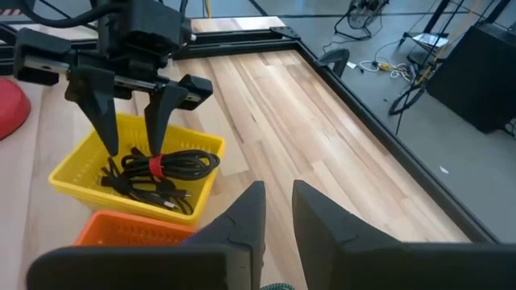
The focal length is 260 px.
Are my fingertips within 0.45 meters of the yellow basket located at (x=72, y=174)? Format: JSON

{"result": true}

